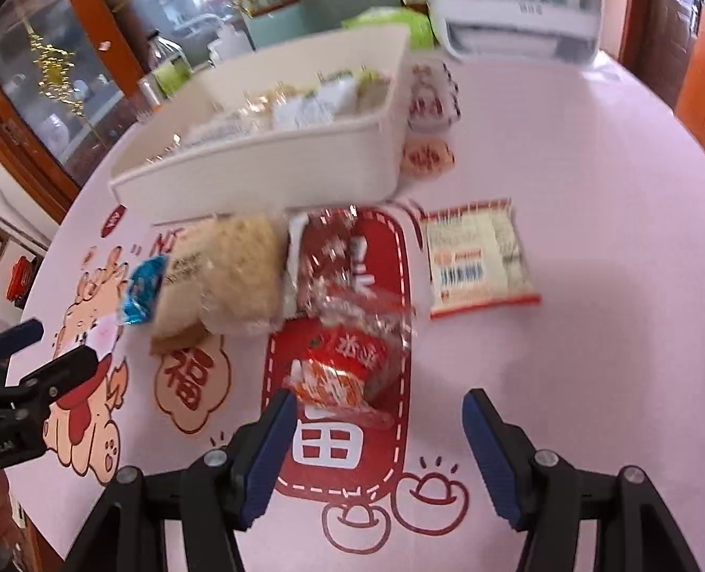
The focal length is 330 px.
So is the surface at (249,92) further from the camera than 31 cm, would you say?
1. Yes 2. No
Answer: 1.
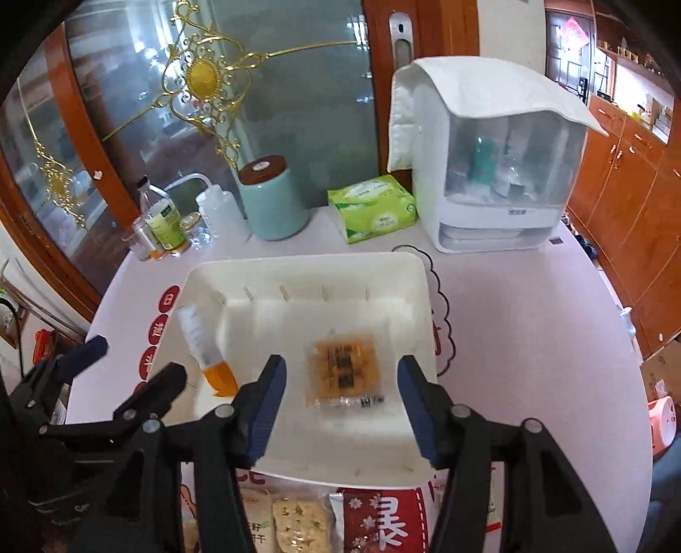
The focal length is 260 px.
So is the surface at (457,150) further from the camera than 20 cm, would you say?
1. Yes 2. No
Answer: 1.
